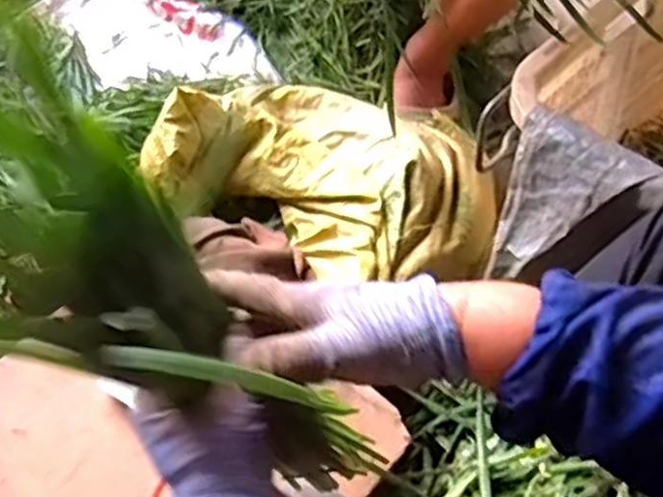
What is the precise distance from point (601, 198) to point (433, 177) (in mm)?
218

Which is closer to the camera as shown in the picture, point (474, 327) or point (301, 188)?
point (474, 327)

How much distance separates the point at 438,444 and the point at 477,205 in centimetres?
29.1

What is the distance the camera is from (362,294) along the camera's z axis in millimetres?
392

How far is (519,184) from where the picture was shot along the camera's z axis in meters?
0.717

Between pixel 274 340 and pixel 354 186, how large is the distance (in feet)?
1.567

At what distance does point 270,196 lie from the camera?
2.830 ft

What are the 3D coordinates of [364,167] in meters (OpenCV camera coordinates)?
(0.039, -0.096, 0.847)

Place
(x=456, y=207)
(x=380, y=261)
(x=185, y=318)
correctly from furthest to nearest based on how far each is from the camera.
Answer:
1. (x=456, y=207)
2. (x=380, y=261)
3. (x=185, y=318)

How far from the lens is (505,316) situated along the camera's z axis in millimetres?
371

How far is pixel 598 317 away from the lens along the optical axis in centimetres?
35.4

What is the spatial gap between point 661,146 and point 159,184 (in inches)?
27.97

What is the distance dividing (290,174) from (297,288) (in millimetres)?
459

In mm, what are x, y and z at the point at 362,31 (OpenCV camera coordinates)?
(50, -357, 1173)

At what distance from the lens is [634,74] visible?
36.83 inches

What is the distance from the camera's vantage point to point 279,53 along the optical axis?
47.64 inches

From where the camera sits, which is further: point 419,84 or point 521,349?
point 419,84

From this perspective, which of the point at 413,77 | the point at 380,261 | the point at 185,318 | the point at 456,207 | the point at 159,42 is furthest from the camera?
the point at 159,42

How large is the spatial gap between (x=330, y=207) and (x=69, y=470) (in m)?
0.382

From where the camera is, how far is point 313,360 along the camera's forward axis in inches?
14.24

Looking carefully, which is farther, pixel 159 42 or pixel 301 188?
pixel 159 42

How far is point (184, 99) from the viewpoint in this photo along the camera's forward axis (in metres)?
0.826

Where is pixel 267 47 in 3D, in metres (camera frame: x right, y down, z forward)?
(-0.111, -0.344, 1.222)
